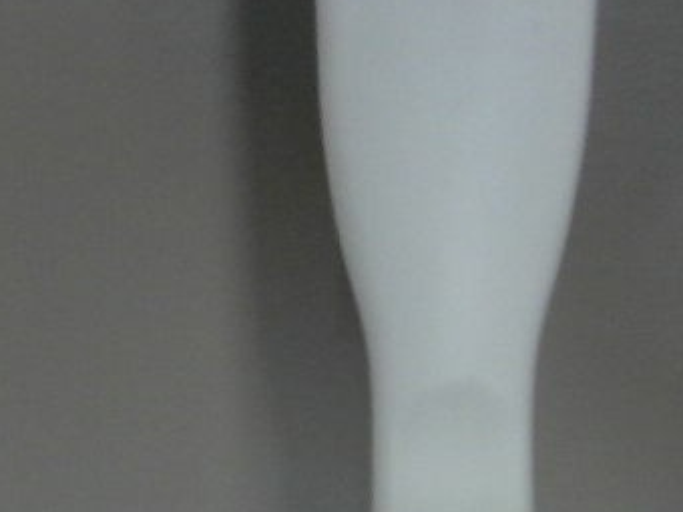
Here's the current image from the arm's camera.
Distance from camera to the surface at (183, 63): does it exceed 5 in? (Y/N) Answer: Y
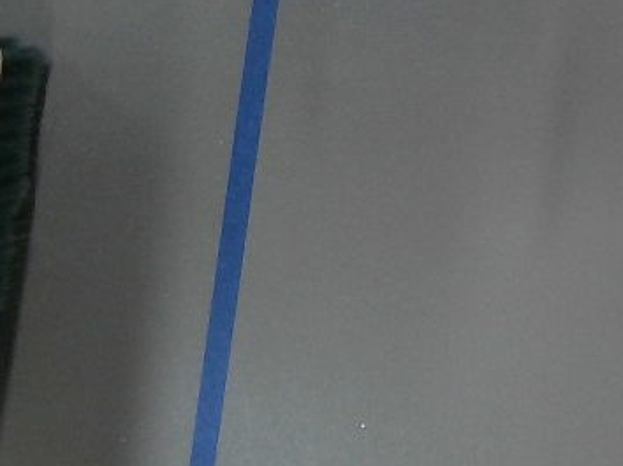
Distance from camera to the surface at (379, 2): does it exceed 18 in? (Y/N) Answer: N
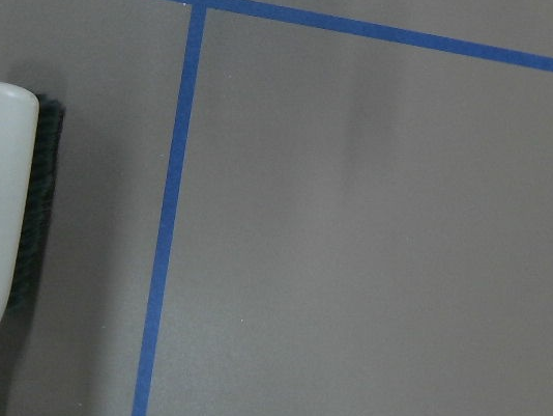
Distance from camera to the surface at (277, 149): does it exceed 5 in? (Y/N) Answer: Y
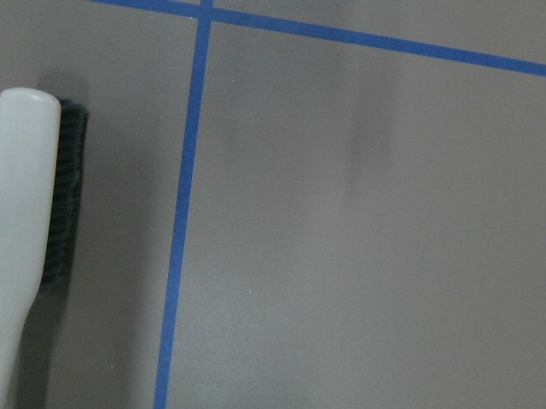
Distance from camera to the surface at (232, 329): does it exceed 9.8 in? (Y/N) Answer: Y
